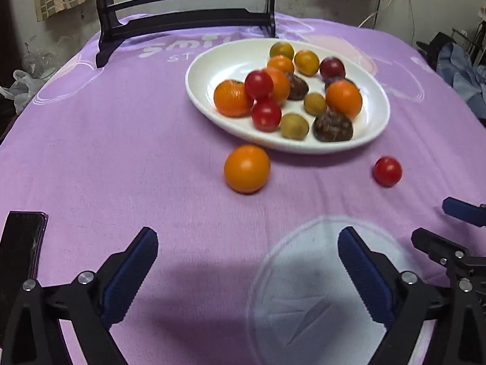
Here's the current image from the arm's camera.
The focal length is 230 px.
### I'd like to know which is nearer the camera: the dark red tomato located at (386, 169) or the white plate located at (235, 59).
the dark red tomato

### Check whether the width of the orange located at (247, 166) is under 3 inches. (yes/no)
yes

### How far is the dark red tomato located at (386, 169) located from the white plate located at (235, 59)? Roughly is fine. Don't use digits.
ten inches

### distance camera the orange located at (247, 166)
Roughly is fine. Don't use digits.
seven inches

